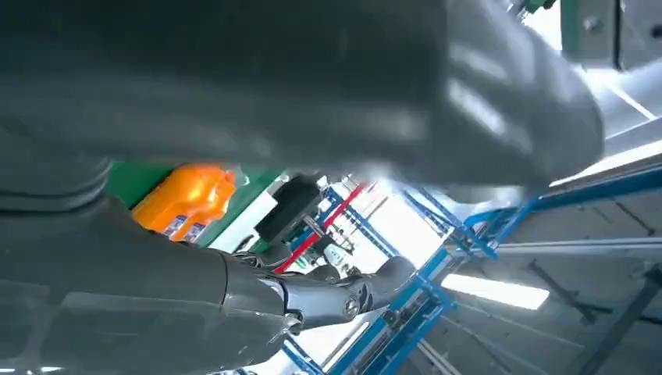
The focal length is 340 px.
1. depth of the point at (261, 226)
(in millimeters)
Depth: 1121 mm.
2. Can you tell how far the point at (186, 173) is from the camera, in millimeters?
Around 498 mm.
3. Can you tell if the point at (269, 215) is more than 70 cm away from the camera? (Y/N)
Y
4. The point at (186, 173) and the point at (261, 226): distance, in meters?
Somewhere around 0.64 m.
